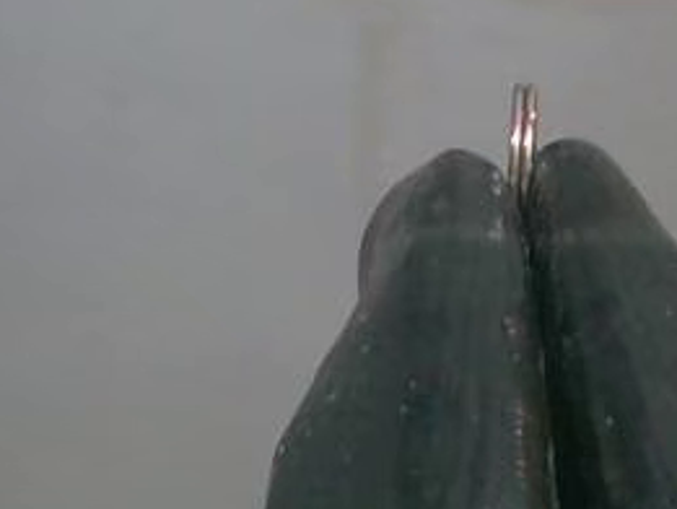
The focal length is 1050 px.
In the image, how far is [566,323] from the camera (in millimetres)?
71

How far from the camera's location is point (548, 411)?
0.068 metres

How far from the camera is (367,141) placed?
57.1 cm

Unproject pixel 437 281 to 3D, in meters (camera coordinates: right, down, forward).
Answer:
(0.007, 0.002, 0.072)

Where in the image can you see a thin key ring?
(525,118)

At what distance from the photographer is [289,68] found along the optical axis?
0.566 m

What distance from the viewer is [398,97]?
55.1 cm

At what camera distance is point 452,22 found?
51.9 centimetres

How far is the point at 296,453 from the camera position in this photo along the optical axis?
2.63 inches

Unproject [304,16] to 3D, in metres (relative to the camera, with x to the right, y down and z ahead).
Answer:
(-0.018, -0.125, 0.547)

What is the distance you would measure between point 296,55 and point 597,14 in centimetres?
16.3

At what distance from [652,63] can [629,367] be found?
0.458 m

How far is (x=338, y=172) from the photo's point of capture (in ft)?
1.928
